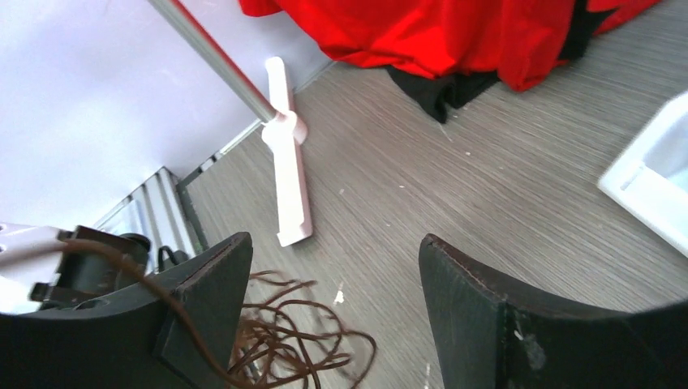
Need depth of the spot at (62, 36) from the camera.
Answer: roughly 44.1 centimetres
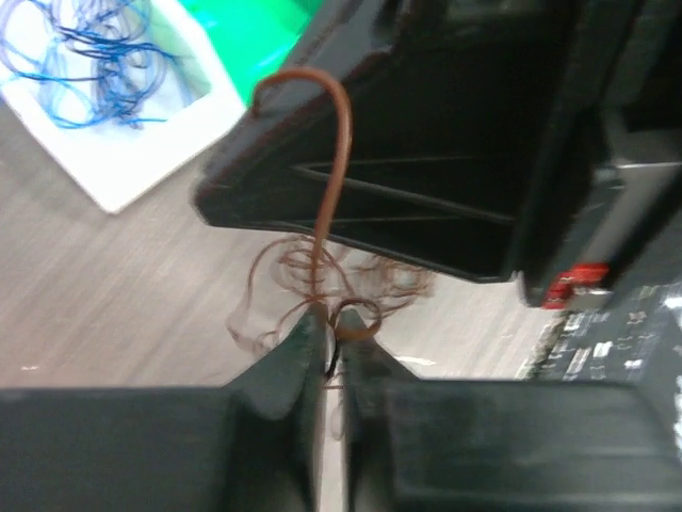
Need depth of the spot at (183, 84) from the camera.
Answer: roughly 36.3 centimetres
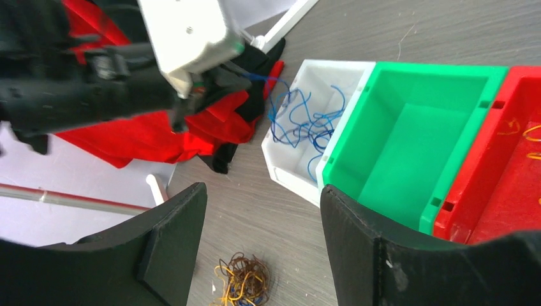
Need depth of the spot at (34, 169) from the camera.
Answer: roughly 62.2 centimetres
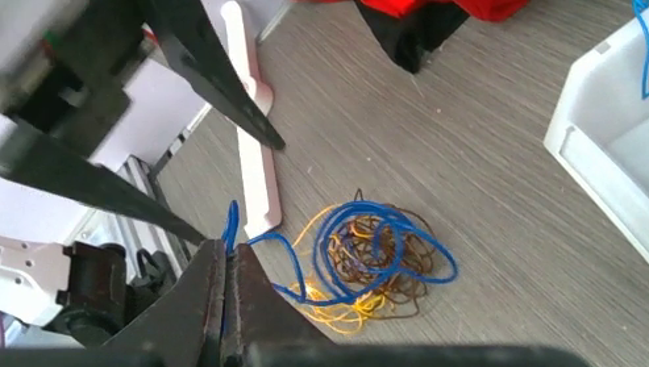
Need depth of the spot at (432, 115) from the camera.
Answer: roughly 50.4 centimetres
